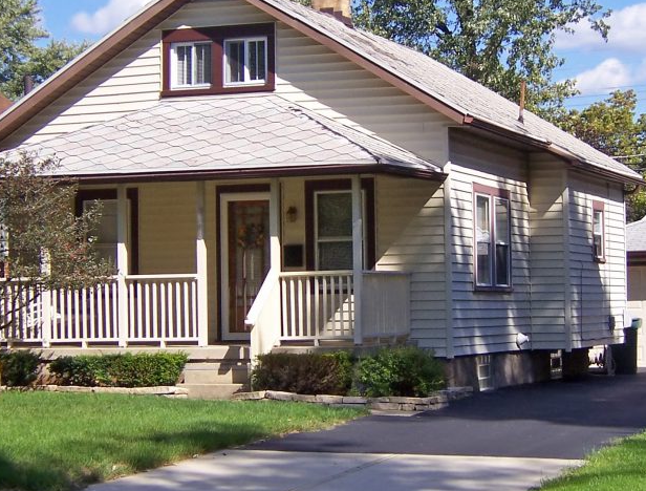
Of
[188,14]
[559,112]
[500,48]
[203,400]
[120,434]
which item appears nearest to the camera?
[120,434]

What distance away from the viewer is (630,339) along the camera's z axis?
2824 centimetres

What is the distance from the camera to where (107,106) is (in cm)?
2217

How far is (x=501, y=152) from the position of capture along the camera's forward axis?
73.7 feet

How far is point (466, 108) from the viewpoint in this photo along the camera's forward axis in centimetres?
1994

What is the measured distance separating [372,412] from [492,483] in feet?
19.0

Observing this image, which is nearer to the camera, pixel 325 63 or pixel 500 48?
pixel 325 63

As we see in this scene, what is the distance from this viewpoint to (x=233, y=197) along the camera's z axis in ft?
69.4

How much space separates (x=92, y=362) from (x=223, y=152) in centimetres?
362

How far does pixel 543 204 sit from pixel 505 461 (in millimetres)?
11589

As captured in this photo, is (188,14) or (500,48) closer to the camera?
(188,14)

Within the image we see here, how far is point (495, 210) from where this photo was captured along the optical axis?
21977 millimetres

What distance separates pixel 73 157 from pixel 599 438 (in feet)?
31.6

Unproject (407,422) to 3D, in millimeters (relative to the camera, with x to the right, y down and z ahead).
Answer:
(1034, 2161, 16065)

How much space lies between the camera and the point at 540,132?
24.9 metres

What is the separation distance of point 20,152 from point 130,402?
15.4 ft

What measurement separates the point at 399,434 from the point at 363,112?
7143 mm

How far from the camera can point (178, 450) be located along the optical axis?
515 inches

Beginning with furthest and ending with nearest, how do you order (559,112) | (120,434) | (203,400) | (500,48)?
(559,112)
(500,48)
(203,400)
(120,434)

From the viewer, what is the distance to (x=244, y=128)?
20137mm

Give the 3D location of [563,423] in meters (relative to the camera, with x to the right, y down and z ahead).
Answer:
(2.90, 2.14, 15.75)

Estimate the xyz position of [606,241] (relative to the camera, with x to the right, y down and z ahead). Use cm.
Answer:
(587, -7, 2696)

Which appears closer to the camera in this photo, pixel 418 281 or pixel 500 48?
pixel 418 281
